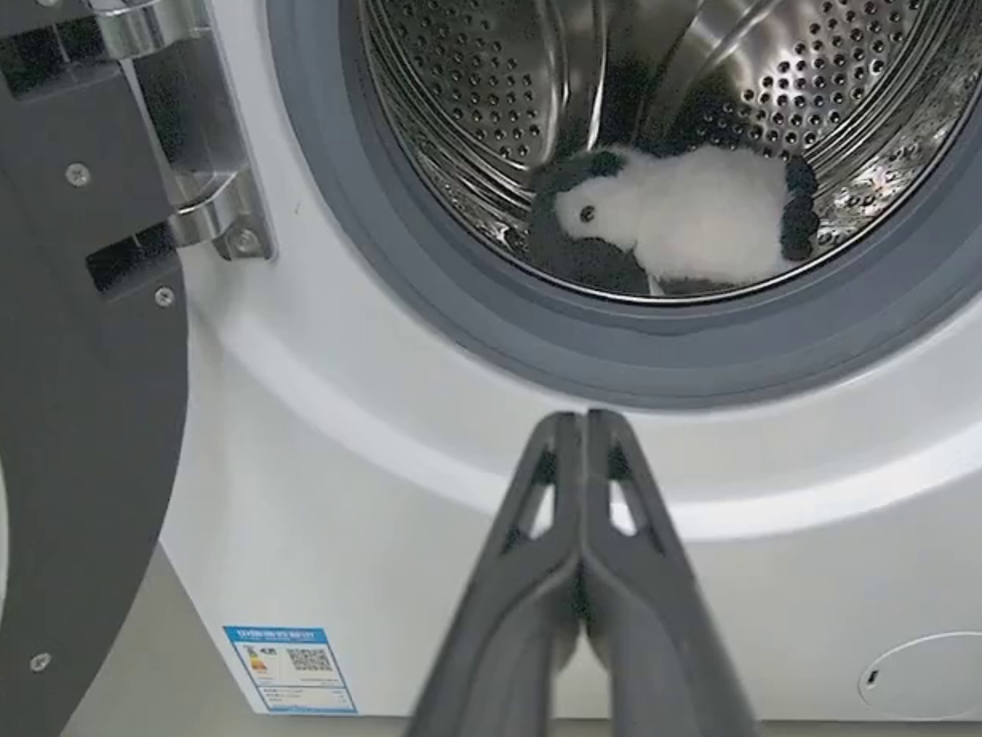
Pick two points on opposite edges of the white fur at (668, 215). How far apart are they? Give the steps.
Real size ≈ 16.3 cm
Edges: (557, 215), (782, 215)
Size in the image = 782 − 557 = 225 px
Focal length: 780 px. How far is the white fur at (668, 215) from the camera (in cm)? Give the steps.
Distance from the camera = focal length × real size / size in the image = 780 × 16.3 / 225 = 56.5 cm
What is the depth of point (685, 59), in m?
0.633
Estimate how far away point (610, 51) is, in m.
0.614
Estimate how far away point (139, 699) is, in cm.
62.5
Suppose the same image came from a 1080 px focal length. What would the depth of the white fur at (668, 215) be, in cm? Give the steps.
Distance from the camera = focal length × real size / size in the image = 1080 × 16.3 / 225 = 78.2 cm
